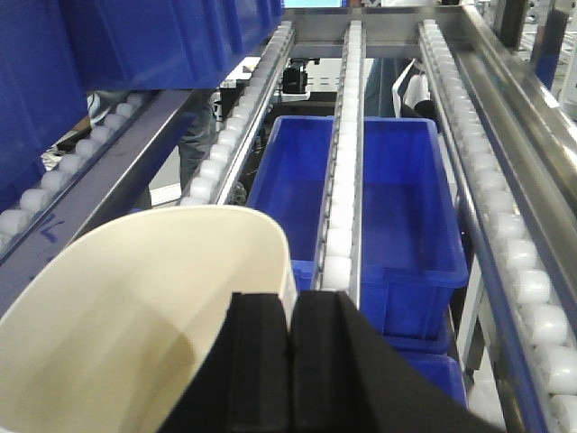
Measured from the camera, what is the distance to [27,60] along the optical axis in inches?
19.61

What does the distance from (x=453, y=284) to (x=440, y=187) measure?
0.758 ft

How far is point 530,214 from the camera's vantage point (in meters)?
0.46

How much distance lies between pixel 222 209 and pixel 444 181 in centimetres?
65.4

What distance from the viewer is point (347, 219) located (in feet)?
1.33

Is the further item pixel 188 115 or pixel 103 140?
pixel 188 115

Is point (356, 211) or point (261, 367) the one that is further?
point (356, 211)

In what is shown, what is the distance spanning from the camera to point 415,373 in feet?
0.25

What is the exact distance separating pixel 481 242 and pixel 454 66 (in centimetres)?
41.9

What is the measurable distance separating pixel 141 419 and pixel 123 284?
9.0 cm

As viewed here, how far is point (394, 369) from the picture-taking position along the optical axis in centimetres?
7.8

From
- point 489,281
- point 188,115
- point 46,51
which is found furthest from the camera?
point 188,115

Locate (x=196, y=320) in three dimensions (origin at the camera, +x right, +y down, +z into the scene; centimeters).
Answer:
(-5.9, 7.7, 29.0)

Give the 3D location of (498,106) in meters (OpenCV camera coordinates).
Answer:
(0.297, -0.134, 0.647)

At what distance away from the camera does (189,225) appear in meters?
0.25

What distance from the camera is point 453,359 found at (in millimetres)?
706

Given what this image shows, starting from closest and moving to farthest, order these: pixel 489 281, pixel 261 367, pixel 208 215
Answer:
pixel 261 367 < pixel 208 215 < pixel 489 281

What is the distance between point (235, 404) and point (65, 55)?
0.60 meters

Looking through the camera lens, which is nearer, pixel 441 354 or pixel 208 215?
pixel 208 215

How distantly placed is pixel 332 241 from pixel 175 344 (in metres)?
0.15

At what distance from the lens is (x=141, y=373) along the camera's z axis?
0.923 ft

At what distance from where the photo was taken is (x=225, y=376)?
0.265 ft

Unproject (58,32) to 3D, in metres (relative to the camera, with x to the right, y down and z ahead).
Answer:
(-0.279, -0.204, 0.549)
